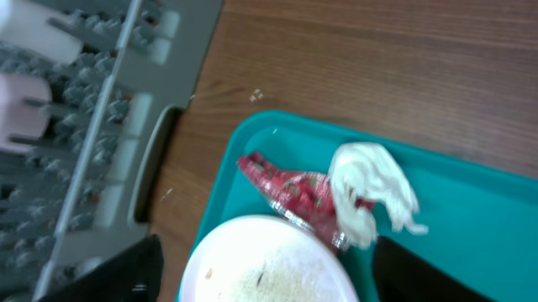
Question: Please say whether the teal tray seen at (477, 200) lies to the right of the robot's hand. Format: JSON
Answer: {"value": true}

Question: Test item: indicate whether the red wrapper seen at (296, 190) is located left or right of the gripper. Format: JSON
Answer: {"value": "right"}

